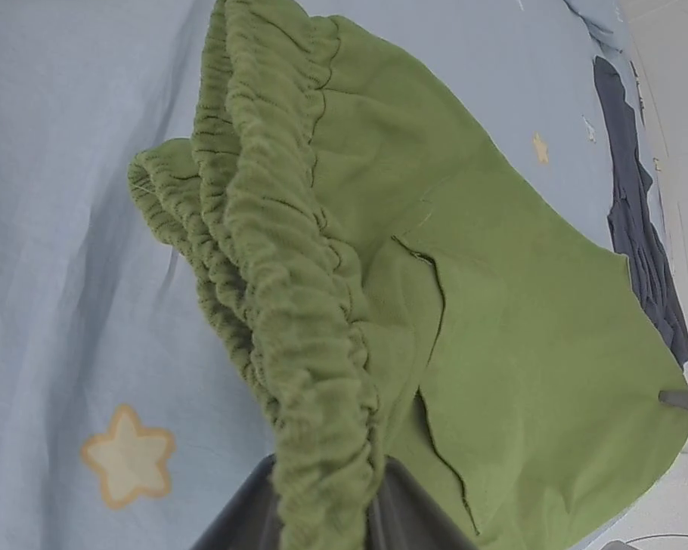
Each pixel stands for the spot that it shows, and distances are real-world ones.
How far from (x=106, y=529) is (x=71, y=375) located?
2.36 inches

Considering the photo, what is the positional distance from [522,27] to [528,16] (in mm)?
53

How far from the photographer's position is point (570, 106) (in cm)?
47.4

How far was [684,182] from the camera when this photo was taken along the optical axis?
0.810 meters

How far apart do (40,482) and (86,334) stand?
5.6 cm

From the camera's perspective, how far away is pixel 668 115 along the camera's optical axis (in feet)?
2.817

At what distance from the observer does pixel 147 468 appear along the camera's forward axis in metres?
0.130

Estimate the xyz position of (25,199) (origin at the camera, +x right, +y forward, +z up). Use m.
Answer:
(-0.113, 0.113, 0.026)

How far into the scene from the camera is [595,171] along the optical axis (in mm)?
495

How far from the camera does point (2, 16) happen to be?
10.5 cm

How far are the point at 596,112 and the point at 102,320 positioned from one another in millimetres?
725

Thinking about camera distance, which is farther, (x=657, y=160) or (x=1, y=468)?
(x=657, y=160)

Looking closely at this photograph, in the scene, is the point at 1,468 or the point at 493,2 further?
the point at 493,2

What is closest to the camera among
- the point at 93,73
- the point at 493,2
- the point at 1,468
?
the point at 1,468

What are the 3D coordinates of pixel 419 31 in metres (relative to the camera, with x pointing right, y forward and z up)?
(0.060, 0.270, 0.188)

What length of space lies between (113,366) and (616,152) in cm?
75.1

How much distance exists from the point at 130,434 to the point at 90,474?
2.1cm

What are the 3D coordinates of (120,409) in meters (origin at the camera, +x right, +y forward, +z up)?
(-0.081, 0.128, -0.050)

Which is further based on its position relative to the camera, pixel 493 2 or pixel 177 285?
pixel 493 2

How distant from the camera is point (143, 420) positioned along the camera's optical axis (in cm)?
13.2

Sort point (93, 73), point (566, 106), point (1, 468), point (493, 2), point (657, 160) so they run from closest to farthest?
point (1, 468)
point (93, 73)
point (493, 2)
point (566, 106)
point (657, 160)

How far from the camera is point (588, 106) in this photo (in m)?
0.535

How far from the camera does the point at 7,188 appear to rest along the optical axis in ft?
0.357
